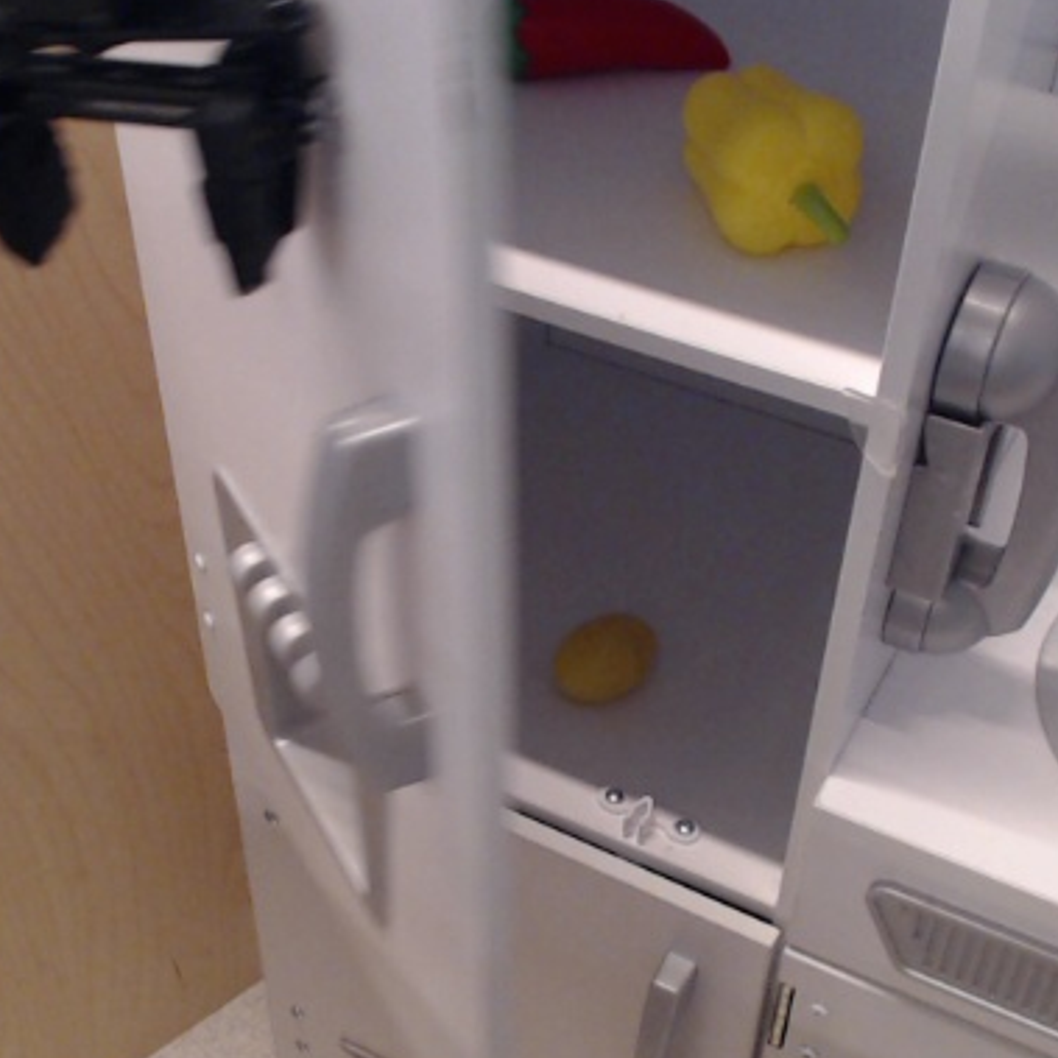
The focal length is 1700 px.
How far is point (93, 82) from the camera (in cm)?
36.1
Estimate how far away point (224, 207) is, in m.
0.366
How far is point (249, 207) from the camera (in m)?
0.364
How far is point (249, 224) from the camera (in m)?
0.369
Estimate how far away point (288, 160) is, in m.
0.382
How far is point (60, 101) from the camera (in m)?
0.368
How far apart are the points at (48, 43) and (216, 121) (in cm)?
3.7
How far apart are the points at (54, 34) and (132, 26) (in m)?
0.016
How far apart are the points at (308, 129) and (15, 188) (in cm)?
7.8
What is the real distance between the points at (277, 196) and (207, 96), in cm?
3.8
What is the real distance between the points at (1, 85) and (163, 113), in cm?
3.8
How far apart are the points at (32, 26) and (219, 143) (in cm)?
4.3
